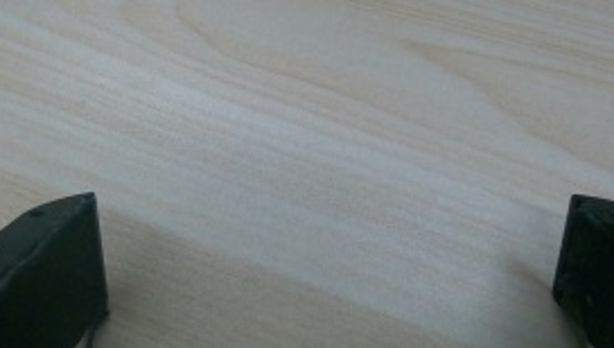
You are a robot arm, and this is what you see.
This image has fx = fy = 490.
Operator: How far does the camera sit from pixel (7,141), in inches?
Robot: The depth is 4.4 in.
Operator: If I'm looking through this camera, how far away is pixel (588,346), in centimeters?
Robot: Around 9.6 cm.
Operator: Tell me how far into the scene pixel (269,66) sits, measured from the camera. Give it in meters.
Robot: The depth is 0.125 m.
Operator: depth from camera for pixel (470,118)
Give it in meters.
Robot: 0.120 m from the camera.
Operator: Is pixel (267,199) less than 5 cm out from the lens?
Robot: no
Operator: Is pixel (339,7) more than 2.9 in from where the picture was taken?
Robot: yes
